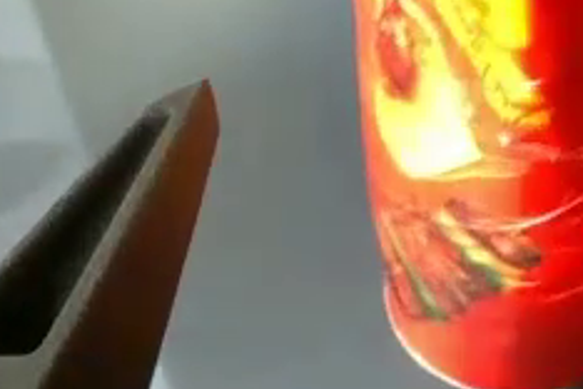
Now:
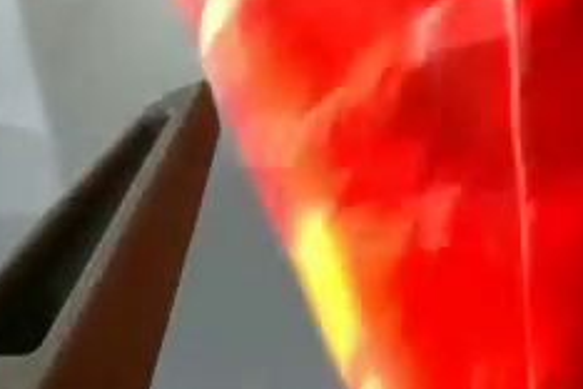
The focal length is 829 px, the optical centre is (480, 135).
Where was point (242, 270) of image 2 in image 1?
[237, 164]
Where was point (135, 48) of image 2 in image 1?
out of view
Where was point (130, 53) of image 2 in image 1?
out of view
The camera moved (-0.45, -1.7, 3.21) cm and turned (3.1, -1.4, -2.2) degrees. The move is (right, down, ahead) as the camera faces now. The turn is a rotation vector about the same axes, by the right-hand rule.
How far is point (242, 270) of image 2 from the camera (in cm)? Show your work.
In image 1: (237, 164)
Lens distortion: small
With the camera's turn undone = (237, 164) rotated by (-3.1, 1.4, 2.2) degrees = (256, 200)
Parallax in y = 200 − 270 = -70 px
Pixels from centre = 200 − 135 = 65 px
Depth = (focal length × move down − pixels from centre × move ahead) ÷ parallax = (829 × (-1.7) − 65 × 3.21) ÷ (-70) = (-1409.3 − 208.65) ÷ (-70) = -1617.95 ÷ (-70) = 23.1 cm
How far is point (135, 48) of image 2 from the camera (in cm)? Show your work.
In image 1: out of view, so can't triangulate
Depth ≈ 29.4 cm
